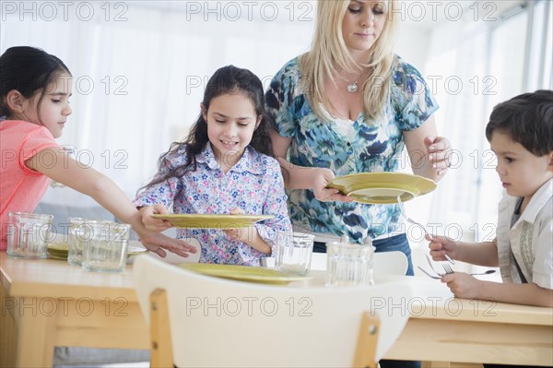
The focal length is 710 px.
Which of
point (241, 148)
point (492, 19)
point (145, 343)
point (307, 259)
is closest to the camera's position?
point (145, 343)

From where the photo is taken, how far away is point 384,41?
82.2 inches

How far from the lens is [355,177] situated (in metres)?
1.70

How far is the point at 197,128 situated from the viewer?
83.3 inches

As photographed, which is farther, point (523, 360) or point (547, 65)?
point (547, 65)

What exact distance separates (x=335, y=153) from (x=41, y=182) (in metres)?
0.85

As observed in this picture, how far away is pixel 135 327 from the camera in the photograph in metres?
1.34

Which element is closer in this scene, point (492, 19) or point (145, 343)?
point (145, 343)

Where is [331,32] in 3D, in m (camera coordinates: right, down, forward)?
(0.16, -0.44, 2.09)

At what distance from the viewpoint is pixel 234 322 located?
1.10 metres

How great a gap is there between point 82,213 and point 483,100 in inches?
151

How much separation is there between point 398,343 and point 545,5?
461 cm

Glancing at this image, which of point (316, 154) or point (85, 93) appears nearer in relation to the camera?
point (316, 154)

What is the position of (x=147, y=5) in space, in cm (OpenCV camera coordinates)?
(-125, -173, 689)

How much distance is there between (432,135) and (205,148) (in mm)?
701

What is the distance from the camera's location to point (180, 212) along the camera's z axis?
2027 millimetres

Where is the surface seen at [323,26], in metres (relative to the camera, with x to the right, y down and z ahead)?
(0.14, -0.47, 2.11)

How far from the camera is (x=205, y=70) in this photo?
6953 millimetres

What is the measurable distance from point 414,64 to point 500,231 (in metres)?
6.04

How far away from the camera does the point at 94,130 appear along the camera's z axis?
6.61 meters

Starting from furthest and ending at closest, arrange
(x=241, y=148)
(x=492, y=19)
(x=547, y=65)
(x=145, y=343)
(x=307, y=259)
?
1. (x=492, y=19)
2. (x=547, y=65)
3. (x=241, y=148)
4. (x=307, y=259)
5. (x=145, y=343)

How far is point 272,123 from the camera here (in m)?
2.18

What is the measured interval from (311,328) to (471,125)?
18.5ft
